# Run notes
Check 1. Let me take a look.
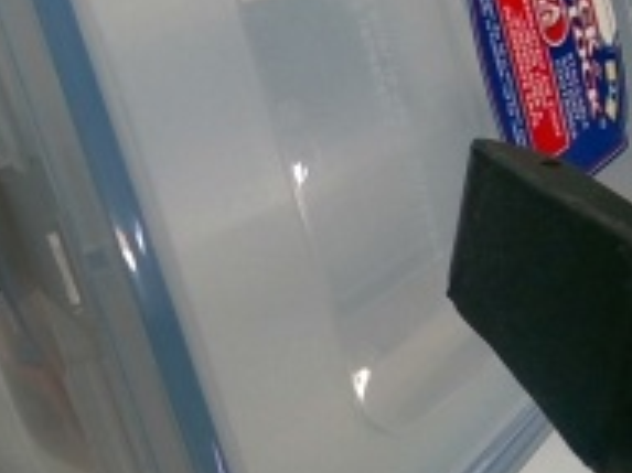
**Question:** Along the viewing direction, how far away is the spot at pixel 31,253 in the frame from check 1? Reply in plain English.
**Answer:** The camera is 8.9 cm from the spot at pixel 31,253 in the frame from check 1.

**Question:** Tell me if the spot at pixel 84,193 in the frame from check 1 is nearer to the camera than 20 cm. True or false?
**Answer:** True

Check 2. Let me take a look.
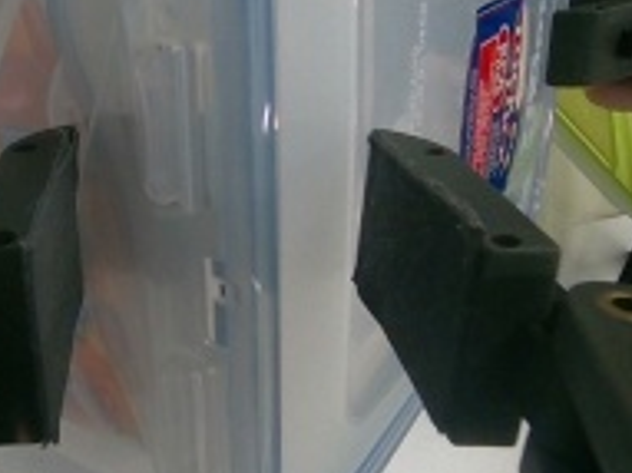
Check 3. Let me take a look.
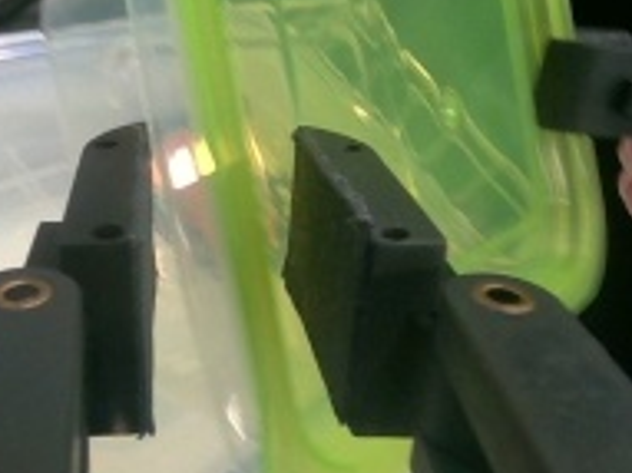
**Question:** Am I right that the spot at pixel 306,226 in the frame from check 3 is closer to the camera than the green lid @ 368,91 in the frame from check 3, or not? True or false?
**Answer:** True

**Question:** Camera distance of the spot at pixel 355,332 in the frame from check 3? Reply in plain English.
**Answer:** Estimated at 8.6 cm.

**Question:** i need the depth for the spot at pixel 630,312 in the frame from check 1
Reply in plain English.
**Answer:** It's 8.4 cm away.

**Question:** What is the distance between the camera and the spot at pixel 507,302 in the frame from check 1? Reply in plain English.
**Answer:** The camera is 10.3 cm from the spot at pixel 507,302 in the frame from check 1.

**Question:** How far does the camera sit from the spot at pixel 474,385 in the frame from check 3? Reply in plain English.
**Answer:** Looks like 7.1 cm.

